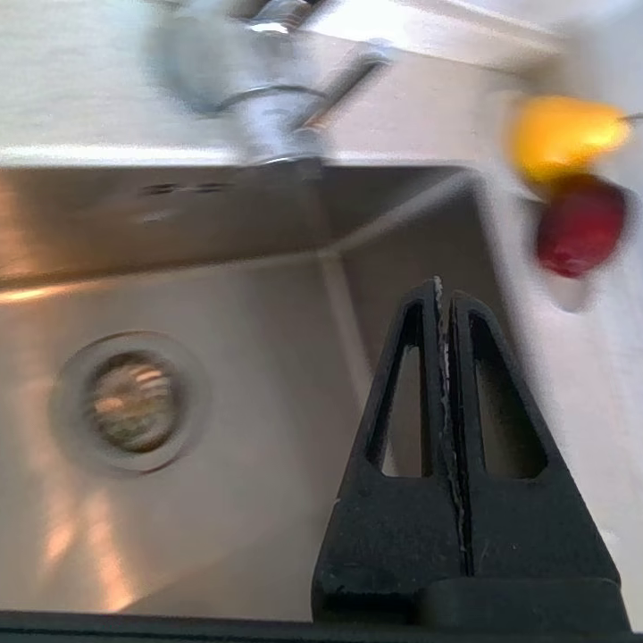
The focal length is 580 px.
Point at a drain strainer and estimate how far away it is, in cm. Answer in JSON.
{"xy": [127, 403], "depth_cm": 49.0}
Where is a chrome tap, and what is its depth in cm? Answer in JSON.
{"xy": [238, 63], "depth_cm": 26.6}
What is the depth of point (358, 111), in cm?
42.2
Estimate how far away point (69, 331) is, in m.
0.471
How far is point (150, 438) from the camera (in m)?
0.495
